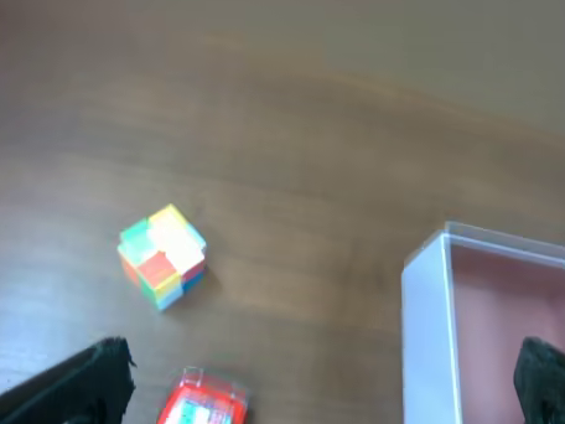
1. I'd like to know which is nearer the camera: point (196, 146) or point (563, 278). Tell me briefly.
Point (563, 278).
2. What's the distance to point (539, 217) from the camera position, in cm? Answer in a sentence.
Point (539, 217) sits about 50 cm away.
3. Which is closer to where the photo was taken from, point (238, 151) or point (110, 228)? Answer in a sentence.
It's point (110, 228).
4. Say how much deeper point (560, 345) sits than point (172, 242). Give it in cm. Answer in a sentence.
Point (560, 345) is farther by 5 cm.
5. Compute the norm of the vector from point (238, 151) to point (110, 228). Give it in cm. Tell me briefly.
Just about 16 cm.
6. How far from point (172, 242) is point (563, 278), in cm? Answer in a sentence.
I'd say 38 cm.
